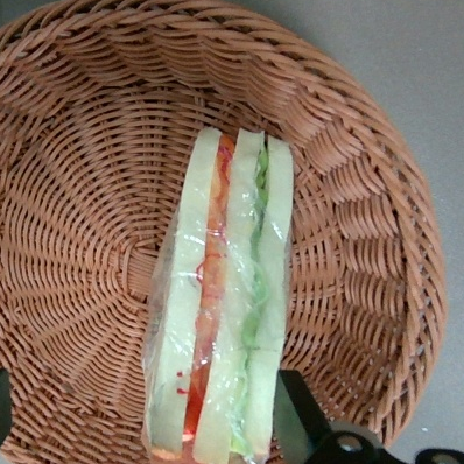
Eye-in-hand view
Prompt: In the wrist camera, up or down from the end effector centerline, how far is the round reddish-brown basket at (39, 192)? (in millimetres)
Response: 56 mm up

Prompt: Report the distance the round reddish-brown basket lies ahead of the fingertips along the gripper's heading. (in millimetres)
Response: 126 mm

Prompt: If you want to line up with the round reddish-brown basket, is it a left or a right move?
Response: Left

